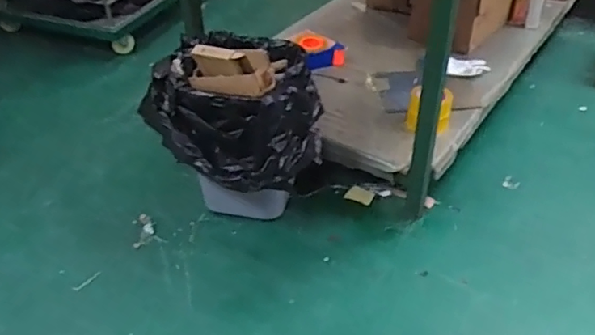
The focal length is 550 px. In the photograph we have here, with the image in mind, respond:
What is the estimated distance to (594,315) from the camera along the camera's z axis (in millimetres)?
1182

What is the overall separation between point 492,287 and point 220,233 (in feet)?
2.152

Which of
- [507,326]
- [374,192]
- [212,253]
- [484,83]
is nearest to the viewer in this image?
[507,326]

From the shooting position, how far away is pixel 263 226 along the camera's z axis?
135.7cm

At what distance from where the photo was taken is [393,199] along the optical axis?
1457 millimetres

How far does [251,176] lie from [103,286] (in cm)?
46.6

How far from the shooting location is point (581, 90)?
1.840 metres

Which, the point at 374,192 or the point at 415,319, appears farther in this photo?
the point at 374,192

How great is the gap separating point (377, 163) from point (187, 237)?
0.507 m

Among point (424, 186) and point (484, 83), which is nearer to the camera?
point (424, 186)

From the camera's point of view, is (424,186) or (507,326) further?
(424,186)

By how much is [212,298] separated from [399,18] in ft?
4.272

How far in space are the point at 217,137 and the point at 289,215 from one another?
309 mm

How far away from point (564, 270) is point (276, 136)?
0.740 metres

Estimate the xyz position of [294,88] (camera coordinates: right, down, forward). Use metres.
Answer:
(-0.006, -0.172, 1.191)

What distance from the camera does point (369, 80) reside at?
161.0 cm

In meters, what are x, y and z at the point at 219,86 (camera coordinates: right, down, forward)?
(-0.163, -0.170, 1.139)

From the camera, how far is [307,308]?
121.6cm

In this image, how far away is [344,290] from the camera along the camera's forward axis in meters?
1.233

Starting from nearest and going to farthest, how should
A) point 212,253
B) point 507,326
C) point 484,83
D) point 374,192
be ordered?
point 507,326, point 212,253, point 374,192, point 484,83

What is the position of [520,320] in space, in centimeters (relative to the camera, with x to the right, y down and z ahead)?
(47.7, 32.8, 116.8)

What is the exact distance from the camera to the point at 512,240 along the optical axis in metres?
1.333

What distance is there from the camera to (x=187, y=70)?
4.054 feet
